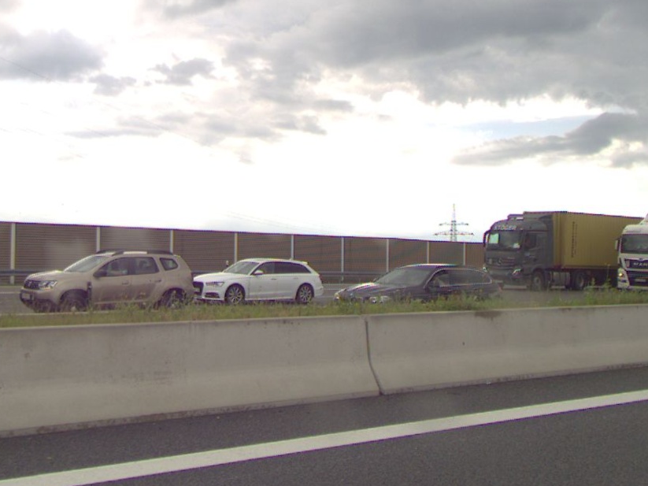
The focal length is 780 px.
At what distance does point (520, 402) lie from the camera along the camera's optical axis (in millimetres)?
8013

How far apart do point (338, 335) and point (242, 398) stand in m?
1.50

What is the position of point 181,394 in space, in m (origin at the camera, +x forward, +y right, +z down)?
(6.68, -1.24, 1.27)

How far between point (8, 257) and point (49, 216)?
303cm

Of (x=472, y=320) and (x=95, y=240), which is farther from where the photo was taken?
(x=95, y=240)

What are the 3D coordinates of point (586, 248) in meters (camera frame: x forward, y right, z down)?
(45.94, 13.73, 0.27)

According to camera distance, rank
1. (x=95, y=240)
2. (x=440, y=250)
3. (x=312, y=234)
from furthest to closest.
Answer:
(x=440, y=250) > (x=312, y=234) > (x=95, y=240)

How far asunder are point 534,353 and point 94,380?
5.95m

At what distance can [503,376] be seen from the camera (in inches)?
374

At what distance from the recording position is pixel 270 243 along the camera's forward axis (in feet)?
164

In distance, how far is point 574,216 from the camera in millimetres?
45164

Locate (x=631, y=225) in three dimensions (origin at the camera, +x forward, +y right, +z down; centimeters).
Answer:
(4317, 1502, -82)

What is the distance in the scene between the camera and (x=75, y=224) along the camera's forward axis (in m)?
39.0

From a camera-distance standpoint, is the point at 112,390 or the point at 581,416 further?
the point at 581,416

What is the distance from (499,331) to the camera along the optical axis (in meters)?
9.90

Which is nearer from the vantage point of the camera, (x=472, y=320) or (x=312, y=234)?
(x=472, y=320)

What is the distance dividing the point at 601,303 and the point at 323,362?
5.12 m

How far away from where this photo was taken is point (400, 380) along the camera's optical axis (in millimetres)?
8524

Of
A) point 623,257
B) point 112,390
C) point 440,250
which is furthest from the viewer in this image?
point 440,250

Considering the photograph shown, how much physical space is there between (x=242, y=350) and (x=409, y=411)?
1593 millimetres

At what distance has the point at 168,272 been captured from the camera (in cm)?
1877

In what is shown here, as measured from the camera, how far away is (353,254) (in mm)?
56460

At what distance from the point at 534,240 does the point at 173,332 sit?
123 ft
